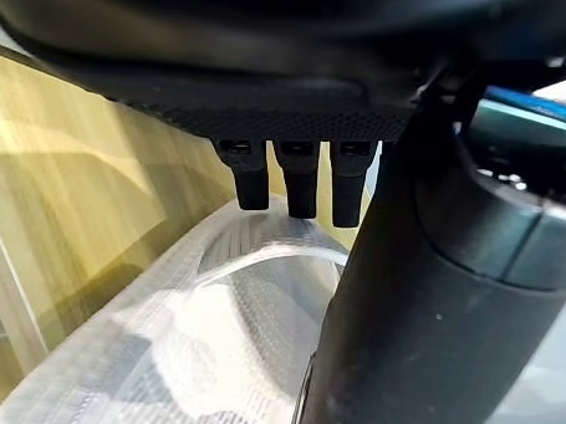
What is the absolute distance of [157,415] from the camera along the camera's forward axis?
13.0cm

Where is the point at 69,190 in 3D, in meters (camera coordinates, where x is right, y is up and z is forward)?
(-0.080, 0.008, 0.157)

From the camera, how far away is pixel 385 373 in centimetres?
6.6

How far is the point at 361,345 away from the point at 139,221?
0.137m

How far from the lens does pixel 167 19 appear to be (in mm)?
50

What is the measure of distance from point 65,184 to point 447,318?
15.0 centimetres

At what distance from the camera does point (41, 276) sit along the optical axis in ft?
0.446

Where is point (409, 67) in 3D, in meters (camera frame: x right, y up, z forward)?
(0.017, 0.019, 0.049)

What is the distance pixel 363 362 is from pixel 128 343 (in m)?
0.087

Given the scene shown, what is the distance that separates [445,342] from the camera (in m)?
0.056

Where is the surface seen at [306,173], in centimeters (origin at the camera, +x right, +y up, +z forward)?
(1.0, 1.5, 14.7)

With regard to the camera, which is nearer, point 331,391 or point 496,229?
point 496,229

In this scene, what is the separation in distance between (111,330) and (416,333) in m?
0.104

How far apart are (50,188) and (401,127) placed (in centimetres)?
13.5

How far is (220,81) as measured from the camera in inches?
2.26

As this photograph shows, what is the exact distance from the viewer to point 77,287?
0.144 meters

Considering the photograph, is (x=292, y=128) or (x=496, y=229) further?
(x=292, y=128)

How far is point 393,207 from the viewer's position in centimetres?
5.9

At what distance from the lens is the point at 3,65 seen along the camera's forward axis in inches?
6.03

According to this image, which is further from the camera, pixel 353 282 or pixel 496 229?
pixel 353 282
